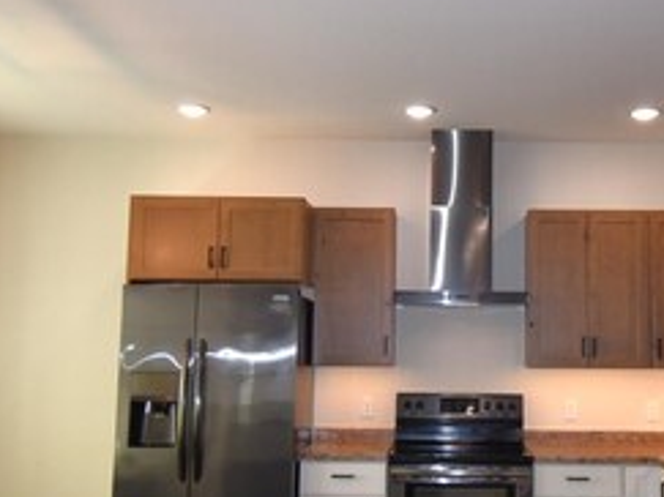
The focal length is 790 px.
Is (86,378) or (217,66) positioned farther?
(86,378)

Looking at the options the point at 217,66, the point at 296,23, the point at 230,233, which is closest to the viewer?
the point at 296,23

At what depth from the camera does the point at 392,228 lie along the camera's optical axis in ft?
15.3

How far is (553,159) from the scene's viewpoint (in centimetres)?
476

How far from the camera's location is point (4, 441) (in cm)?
518

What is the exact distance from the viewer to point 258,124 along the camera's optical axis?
4.72 metres

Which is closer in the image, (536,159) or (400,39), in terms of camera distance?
(400,39)

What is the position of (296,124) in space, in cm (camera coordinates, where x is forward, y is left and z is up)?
(467, 16, 70)

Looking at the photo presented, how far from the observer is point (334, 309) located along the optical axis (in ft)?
15.3

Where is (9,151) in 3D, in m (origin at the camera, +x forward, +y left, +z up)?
(5.36, 1.89, 0.58)

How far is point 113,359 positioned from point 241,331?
45.1 inches

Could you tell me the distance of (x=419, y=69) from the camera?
3662 mm

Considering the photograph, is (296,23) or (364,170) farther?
(364,170)

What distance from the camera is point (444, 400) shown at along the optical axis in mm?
4592

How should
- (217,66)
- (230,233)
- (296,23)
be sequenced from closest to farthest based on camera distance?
(296,23), (217,66), (230,233)

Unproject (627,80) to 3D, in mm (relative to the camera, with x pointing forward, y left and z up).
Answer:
(3603, -1415, 806)

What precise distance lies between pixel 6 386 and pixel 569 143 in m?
3.70

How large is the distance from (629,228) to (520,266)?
705 mm

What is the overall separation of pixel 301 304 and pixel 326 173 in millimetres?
952

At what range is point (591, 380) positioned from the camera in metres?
4.57

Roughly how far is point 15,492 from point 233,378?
5.61 ft

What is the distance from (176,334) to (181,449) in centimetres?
60

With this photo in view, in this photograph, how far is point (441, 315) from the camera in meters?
4.78
